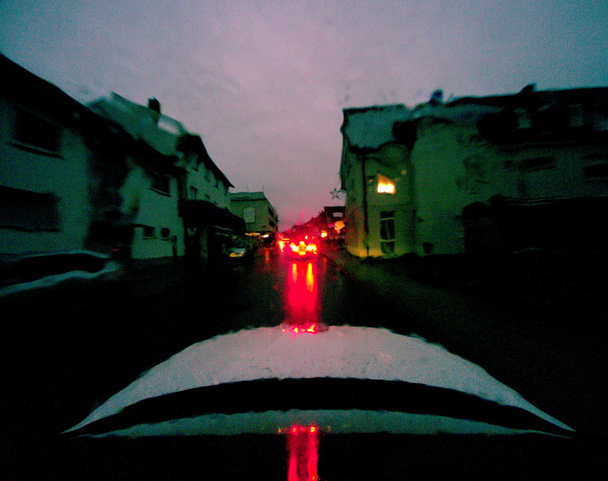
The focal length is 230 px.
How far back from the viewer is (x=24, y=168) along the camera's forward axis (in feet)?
25.8

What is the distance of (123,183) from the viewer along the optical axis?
12.5 m

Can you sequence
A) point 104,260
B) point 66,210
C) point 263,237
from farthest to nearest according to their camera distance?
point 263,237, point 66,210, point 104,260

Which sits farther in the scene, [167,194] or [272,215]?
[272,215]

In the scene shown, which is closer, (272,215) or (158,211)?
(158,211)

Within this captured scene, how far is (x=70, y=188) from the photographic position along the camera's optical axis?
30.6ft

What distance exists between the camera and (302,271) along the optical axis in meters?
17.7

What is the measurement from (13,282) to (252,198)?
170 ft

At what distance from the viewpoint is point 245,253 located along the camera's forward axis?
62.2 feet

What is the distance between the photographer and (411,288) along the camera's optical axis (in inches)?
252

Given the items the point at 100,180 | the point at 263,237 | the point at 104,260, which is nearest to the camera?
the point at 104,260

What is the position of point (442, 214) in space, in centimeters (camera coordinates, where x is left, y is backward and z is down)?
(-775, -1309, -139)

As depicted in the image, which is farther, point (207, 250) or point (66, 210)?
point (207, 250)

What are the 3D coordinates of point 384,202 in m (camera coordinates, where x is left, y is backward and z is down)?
(-4.67, -13.87, -2.22)

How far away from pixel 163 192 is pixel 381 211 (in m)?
14.6

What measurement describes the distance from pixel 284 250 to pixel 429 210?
10.2 metres

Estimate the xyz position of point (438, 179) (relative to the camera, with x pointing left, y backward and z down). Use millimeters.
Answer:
(-7504, -13139, -3402)

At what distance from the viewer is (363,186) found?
14.0 metres

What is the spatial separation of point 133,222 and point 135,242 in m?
1.10

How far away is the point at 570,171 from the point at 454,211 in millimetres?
6904

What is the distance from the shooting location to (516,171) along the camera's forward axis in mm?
13199

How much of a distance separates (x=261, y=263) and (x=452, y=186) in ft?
153

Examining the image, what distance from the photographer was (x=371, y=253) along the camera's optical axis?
13.9 m
